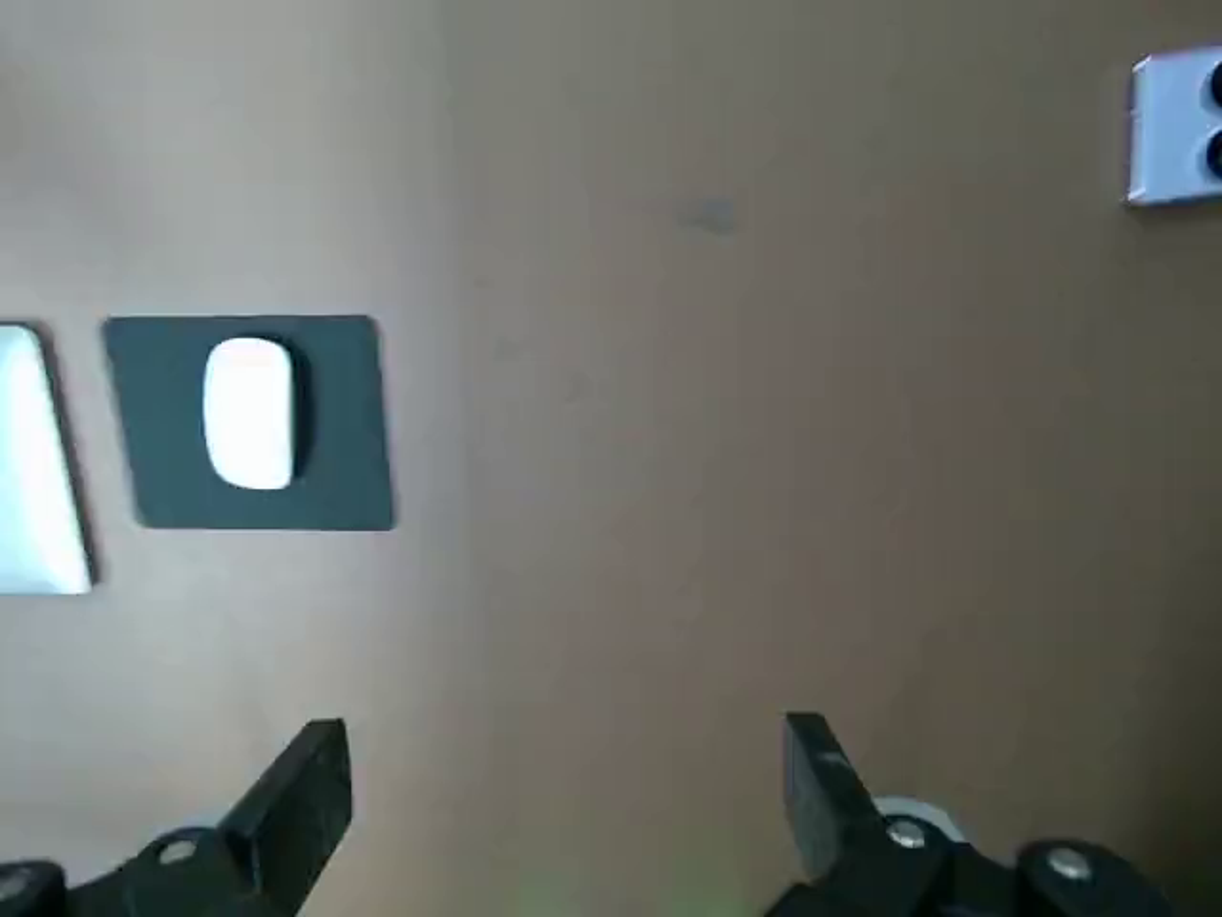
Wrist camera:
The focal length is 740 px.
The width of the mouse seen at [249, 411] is 6.8 centimeters.
